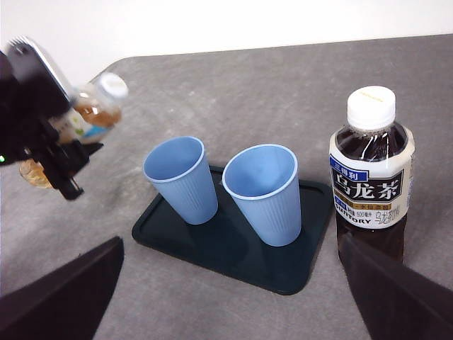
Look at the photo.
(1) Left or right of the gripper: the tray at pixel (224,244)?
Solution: Left.
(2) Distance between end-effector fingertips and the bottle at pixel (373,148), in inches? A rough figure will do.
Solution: About 6 inches.
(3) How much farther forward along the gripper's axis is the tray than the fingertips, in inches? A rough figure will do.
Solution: About 9 inches.
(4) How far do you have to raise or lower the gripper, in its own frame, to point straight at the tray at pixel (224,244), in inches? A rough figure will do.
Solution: 6 inches down.
